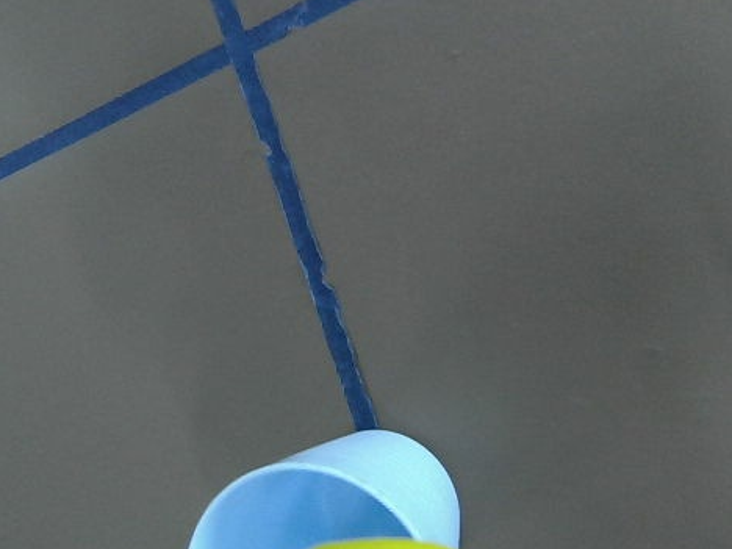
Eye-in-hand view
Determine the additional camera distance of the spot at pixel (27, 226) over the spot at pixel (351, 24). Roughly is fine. 0.05 metres
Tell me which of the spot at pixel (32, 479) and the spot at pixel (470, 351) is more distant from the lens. The spot at pixel (32, 479)
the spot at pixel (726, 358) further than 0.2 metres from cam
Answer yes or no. Yes
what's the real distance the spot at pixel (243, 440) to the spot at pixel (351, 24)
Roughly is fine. 0.17 metres
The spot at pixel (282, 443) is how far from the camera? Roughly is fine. 0.29 metres
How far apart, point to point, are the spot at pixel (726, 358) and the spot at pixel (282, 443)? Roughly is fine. 0.17 metres
